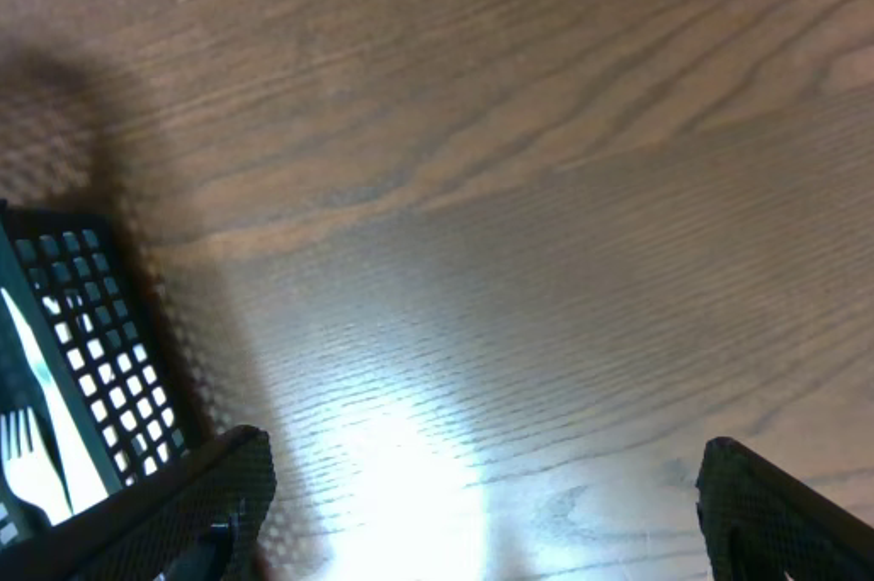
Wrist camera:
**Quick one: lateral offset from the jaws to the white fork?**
246 mm left

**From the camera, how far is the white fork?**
298 mm

